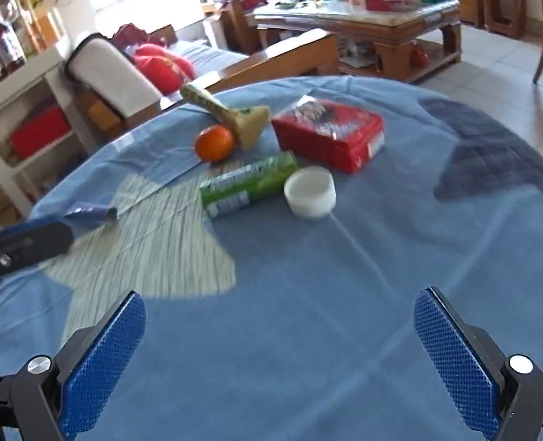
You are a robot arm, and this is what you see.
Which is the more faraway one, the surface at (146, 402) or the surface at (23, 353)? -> The surface at (23, 353)
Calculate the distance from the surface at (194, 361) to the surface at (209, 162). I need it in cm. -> 19.9 centimetres
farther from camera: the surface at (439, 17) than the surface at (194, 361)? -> Yes
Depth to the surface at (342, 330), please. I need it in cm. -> 17.4 centimetres
